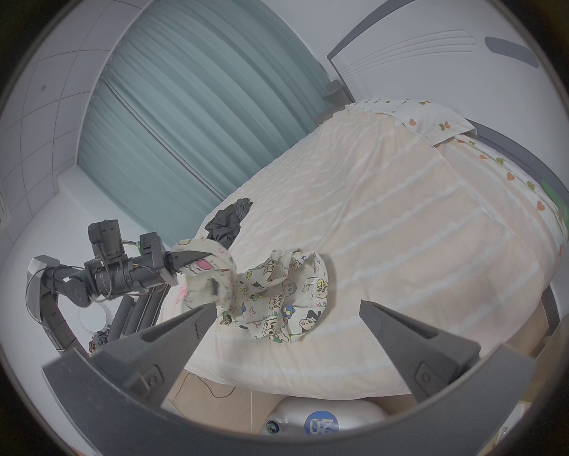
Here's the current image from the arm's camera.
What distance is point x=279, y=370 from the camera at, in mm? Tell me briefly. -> The camera sees point x=279, y=370 at a depth of 242 millimetres.
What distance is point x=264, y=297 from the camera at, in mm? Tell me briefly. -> The camera sees point x=264, y=297 at a depth of 335 millimetres.
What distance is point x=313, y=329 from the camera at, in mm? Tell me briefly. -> The camera sees point x=313, y=329 at a depth of 259 millimetres.
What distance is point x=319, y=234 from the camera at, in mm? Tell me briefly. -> The camera sees point x=319, y=234 at a depth of 407 millimetres.
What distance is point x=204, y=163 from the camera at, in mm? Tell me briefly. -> The camera sees point x=204, y=163 at a depth of 1562 millimetres.
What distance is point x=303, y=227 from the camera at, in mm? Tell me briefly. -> The camera sees point x=303, y=227 at a depth of 465 millimetres.
